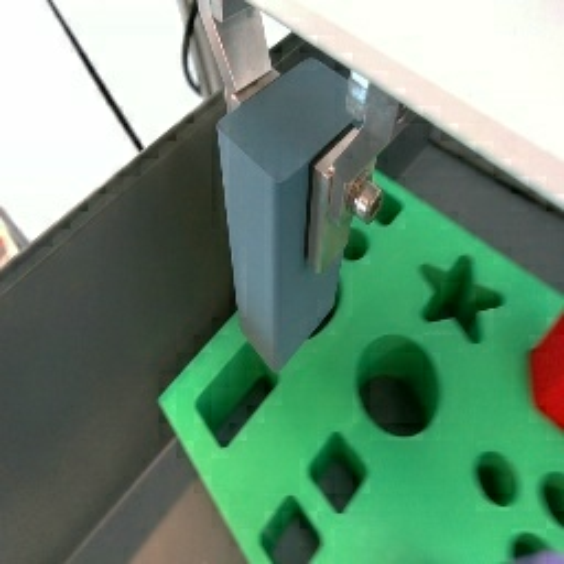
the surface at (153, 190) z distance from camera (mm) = 214
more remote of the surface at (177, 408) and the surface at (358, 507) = surface at (177, 408)
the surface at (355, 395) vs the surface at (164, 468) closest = surface at (355, 395)
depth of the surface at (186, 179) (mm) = 226
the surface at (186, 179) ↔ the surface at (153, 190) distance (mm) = 22
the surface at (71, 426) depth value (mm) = 221
